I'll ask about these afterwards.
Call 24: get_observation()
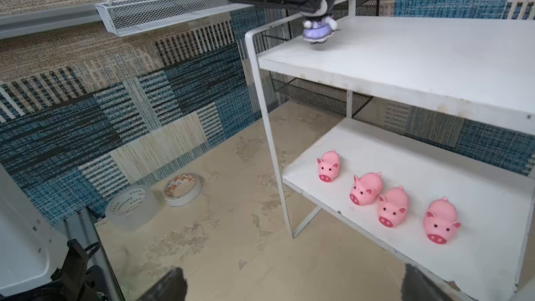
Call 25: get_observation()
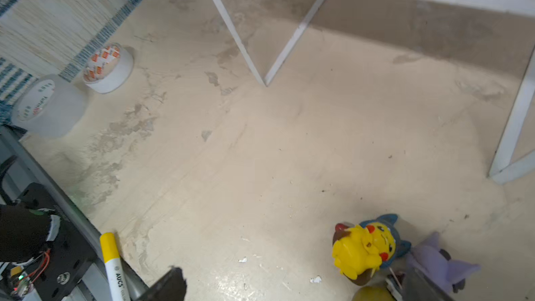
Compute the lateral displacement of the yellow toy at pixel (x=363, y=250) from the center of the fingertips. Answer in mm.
57 millimeters to the right
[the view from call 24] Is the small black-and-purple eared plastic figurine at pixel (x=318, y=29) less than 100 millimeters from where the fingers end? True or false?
false
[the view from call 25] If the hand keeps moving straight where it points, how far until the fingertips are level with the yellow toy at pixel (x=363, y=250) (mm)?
68 millimeters
